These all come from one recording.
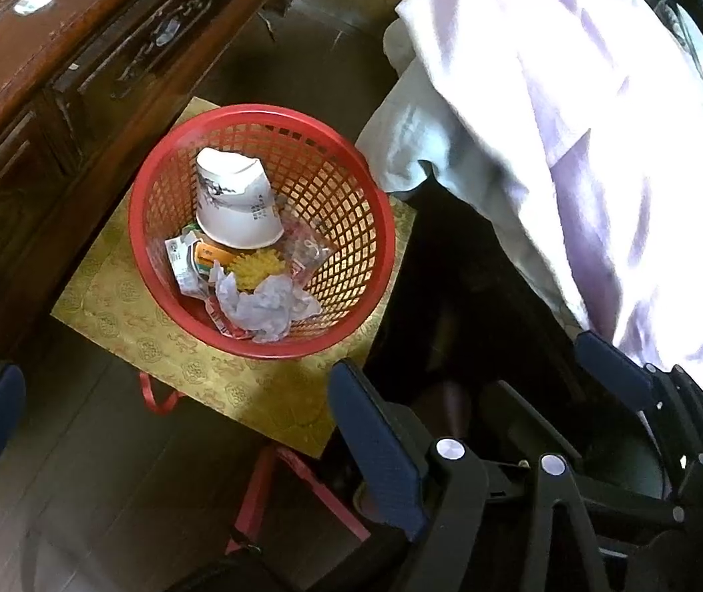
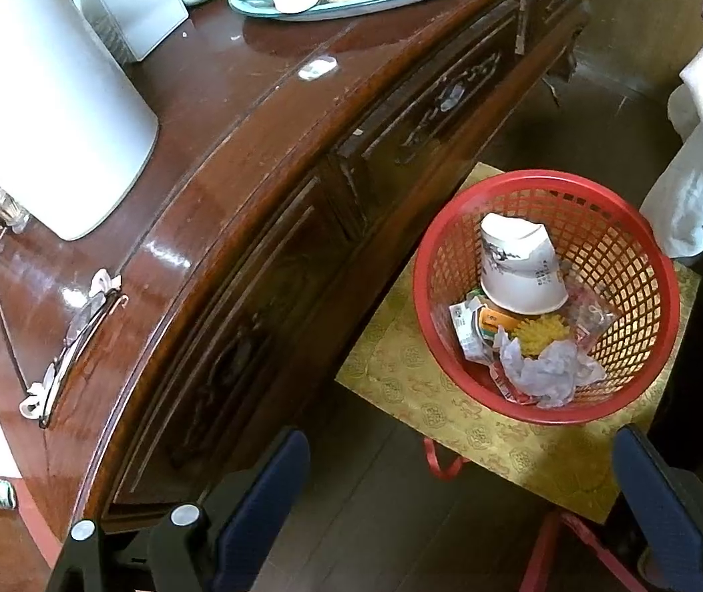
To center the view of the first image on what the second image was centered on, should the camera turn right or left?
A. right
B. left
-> B
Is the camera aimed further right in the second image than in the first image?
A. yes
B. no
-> B
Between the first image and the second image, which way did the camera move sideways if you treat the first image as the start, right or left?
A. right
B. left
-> B
